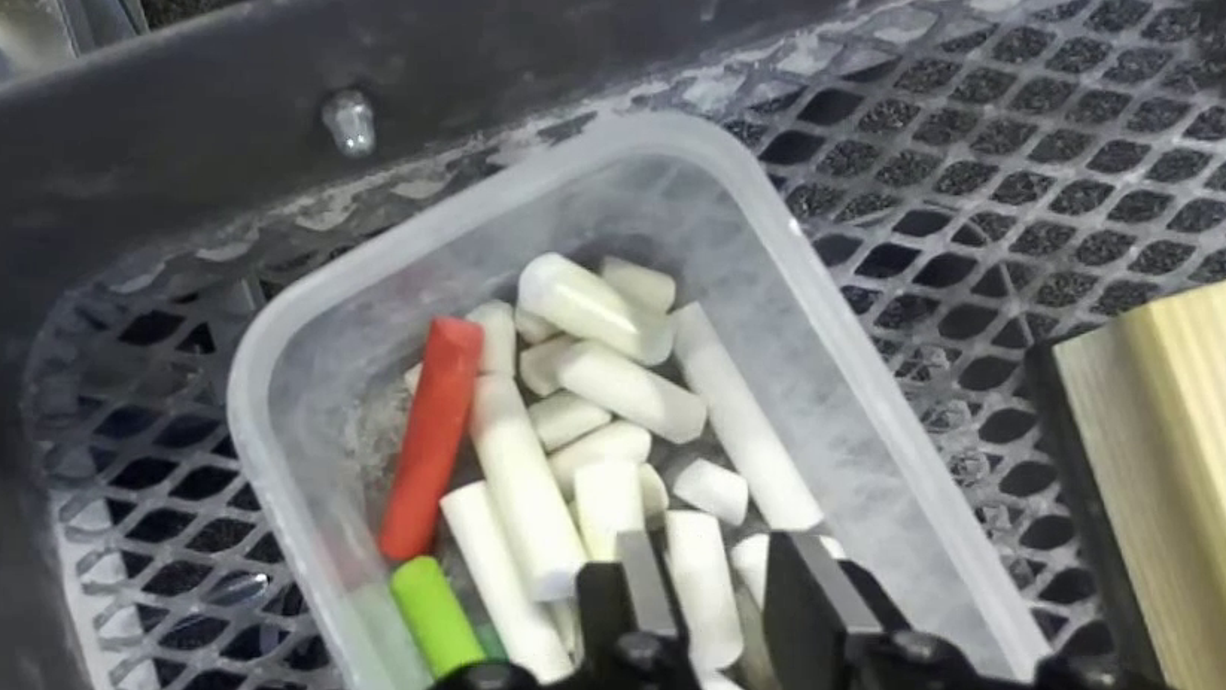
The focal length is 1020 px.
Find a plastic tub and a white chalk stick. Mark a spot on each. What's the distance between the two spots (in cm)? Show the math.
Plastic tub: pixel (648, 191), depth ≈ 17.2 cm
White chalk stick: pixel (602, 377), depth ≈ 18.1 cm
Offset across the image ≈ 3.1 cm
Depth offset = 18.1 - 17.2 = 0.9 cm
Distance = √(offset across the image² + depth offset²) = √(3.1² + 0.9²) = 3.2 cm
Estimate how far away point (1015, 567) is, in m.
0.195
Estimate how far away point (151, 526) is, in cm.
19.6
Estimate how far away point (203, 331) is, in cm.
19.9
